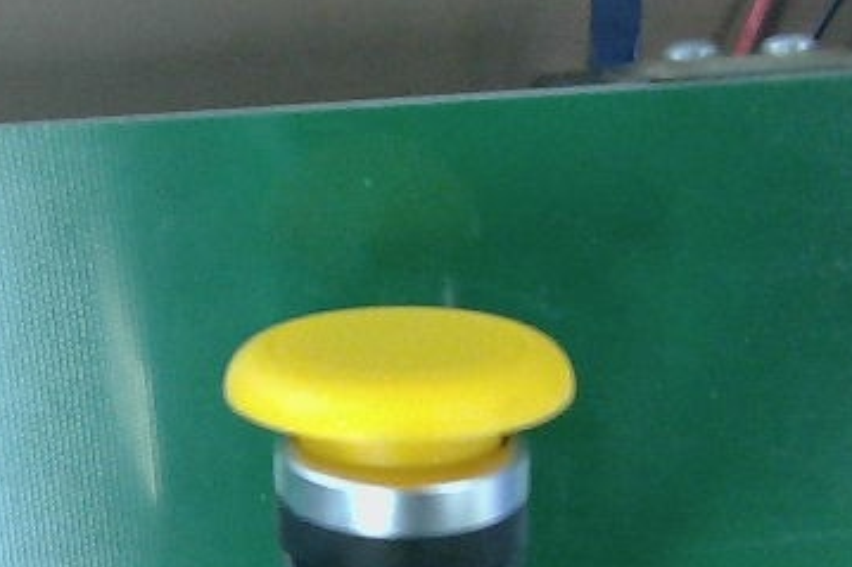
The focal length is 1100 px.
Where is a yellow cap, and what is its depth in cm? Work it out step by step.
Position in the image: (395, 395)
Endpoints: (226, 395), (573, 395)
Size in the image = 573 − 226 = 347 px
Real size ≈ 4.3 cm
Distance = focal length × real size / size in the image = 1100 × 4.3 / 347 = 13.6 cm
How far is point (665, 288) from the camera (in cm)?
16.4
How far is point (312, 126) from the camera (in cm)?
15.8
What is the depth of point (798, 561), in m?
0.173
